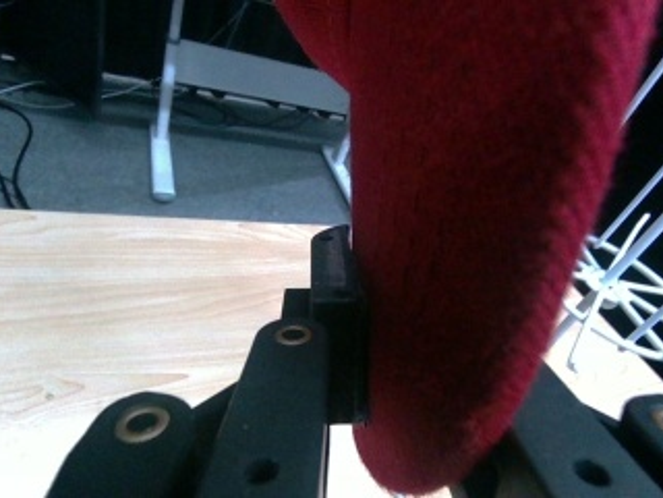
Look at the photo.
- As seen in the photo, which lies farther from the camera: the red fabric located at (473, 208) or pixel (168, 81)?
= pixel (168, 81)
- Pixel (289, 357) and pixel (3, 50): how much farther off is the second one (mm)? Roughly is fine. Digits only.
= 1602
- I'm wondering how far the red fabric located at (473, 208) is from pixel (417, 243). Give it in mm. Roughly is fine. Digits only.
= 12
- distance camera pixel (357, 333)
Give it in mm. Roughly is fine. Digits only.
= 85
